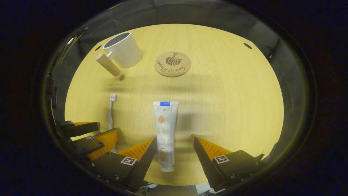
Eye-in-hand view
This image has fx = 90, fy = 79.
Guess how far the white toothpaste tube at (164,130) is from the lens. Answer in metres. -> 0.141 m.
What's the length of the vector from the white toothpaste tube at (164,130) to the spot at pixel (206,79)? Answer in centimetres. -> 14.8 cm.
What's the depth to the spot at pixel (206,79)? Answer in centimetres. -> 18.0 cm.
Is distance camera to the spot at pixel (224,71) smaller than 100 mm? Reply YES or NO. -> NO.
